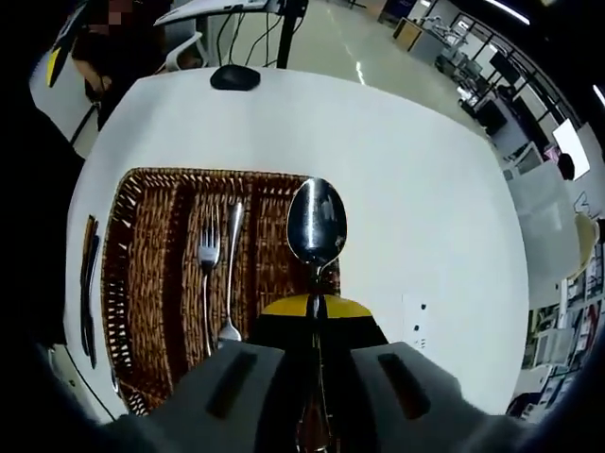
Q: Is it the spot at pixel (319, 191) or the spot at pixel (290, 106) that's closer to the camera?
A. the spot at pixel (319, 191)
B. the spot at pixel (290, 106)
A: A.
Q: Which is farther from the spot the photo was taken from, the spot at pixel (337, 118) or the spot at pixel (278, 262)?
A. the spot at pixel (278, 262)
B. the spot at pixel (337, 118)
A: B.
Q: what is distance of the spot at pixel (473, 238) to the camera
A. 139.1 cm
B. 30.7 cm
C. 65.4 cm
D. 14.4 cm
A: B.
Q: From where the camera sits, does the spot at pixel (246, 210) lie nearer than the spot at pixel (206, 104)?
A. Yes
B. No
A: A.
